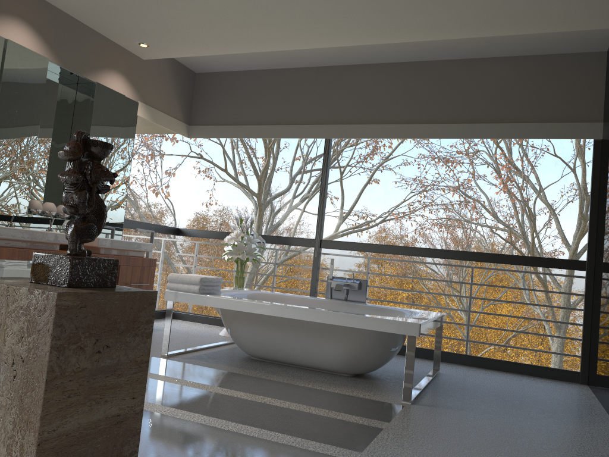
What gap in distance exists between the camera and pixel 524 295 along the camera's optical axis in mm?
18766

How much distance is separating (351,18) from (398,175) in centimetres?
333

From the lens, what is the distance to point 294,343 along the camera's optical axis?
3920 millimetres

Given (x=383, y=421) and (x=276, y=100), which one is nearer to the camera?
(x=383, y=421)

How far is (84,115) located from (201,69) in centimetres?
181

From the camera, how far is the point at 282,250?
9.46 meters

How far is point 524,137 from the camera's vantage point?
498 cm

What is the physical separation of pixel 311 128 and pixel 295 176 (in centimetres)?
1407

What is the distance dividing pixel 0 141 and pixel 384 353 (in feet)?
11.0

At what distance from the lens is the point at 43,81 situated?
14.5 ft

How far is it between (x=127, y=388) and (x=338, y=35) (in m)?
3.89

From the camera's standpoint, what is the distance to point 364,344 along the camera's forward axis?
3.73 metres

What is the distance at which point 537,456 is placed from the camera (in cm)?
253

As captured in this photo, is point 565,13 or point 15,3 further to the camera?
point 15,3

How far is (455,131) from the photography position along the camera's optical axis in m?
5.22

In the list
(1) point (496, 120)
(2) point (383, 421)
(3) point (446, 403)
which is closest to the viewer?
(2) point (383, 421)

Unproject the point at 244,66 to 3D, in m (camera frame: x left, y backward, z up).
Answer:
(0.69, -6.10, 1.81)

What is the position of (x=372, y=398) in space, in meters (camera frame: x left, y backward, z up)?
(-0.43, -3.34, -1.11)

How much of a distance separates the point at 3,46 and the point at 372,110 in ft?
11.2

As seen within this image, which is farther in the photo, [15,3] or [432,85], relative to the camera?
[432,85]

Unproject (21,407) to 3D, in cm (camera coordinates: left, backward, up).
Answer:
(58, -108, -38)

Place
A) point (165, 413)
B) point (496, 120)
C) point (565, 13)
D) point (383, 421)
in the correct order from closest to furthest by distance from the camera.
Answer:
point (165, 413), point (383, 421), point (565, 13), point (496, 120)

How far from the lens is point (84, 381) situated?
1.16m
